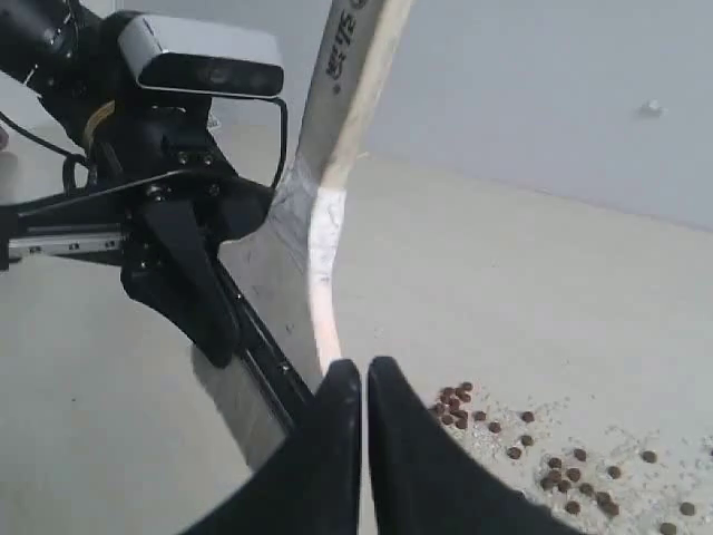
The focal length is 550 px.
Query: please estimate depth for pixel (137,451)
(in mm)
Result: about 431 mm
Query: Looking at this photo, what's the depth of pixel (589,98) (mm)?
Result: about 647 mm
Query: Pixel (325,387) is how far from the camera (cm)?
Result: about 10.3 cm
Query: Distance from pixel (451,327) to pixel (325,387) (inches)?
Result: about 16.7 in
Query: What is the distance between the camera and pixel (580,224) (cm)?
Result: about 67.2 cm
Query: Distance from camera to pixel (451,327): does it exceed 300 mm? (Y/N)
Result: Y
